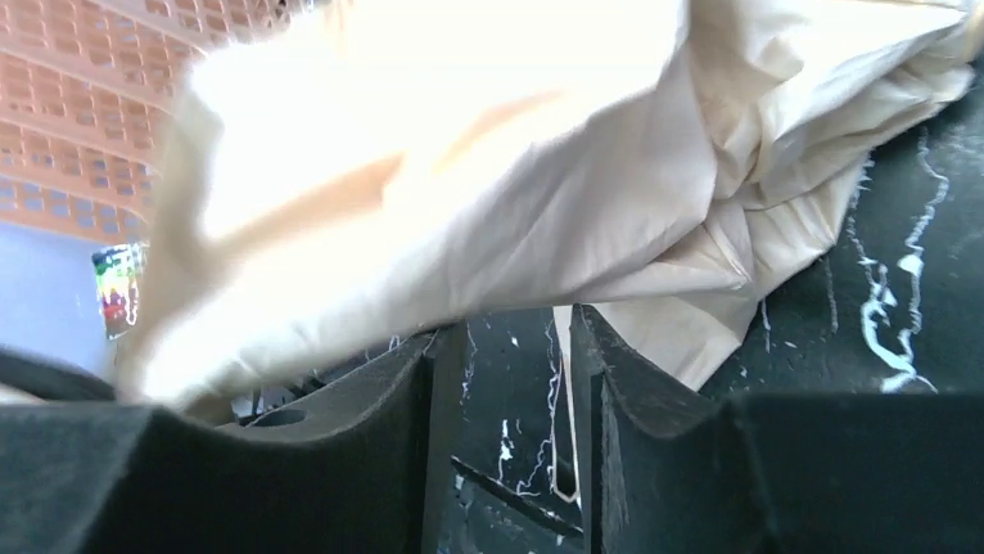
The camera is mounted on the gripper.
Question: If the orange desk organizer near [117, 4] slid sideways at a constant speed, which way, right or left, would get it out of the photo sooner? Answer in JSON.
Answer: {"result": "left"}

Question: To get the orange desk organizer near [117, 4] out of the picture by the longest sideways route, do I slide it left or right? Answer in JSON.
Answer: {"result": "right"}

